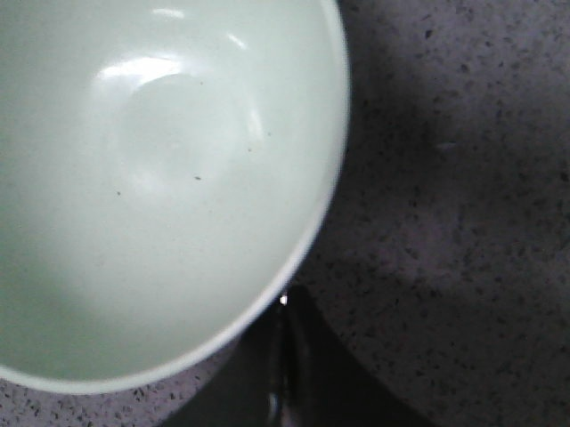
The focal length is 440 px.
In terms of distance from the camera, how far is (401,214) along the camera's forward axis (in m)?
0.143

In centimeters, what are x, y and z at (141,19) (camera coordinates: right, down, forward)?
(-4.7, -6.2, 14.8)

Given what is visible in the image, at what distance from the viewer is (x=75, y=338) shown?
0.122 m

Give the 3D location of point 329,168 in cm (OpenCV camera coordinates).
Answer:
(1.0, -0.8, 9.8)

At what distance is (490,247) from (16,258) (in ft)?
0.480

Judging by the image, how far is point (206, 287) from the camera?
0.430 ft

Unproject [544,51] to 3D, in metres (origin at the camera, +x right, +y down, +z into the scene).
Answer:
(0.081, -0.047, 0.137)

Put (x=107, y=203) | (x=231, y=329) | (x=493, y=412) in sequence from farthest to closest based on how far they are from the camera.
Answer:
1. (x=107, y=203)
2. (x=493, y=412)
3. (x=231, y=329)

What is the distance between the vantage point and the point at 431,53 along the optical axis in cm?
14.4

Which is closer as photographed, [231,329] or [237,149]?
[231,329]

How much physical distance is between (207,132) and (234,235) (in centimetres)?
3.8

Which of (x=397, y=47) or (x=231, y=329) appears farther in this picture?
(x=397, y=47)

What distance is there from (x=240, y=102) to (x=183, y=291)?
0.212 ft

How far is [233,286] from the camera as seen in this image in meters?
0.126

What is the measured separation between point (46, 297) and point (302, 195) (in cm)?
8.2

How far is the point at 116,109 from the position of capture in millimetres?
158

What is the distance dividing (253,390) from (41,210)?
11.2 cm

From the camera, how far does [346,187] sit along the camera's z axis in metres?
0.147

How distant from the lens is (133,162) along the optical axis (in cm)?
15.7

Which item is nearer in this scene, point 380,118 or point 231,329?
point 231,329

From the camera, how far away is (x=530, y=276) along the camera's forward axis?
5.25 inches

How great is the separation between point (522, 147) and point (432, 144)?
26mm

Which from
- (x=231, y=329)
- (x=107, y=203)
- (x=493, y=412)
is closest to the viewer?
(x=231, y=329)
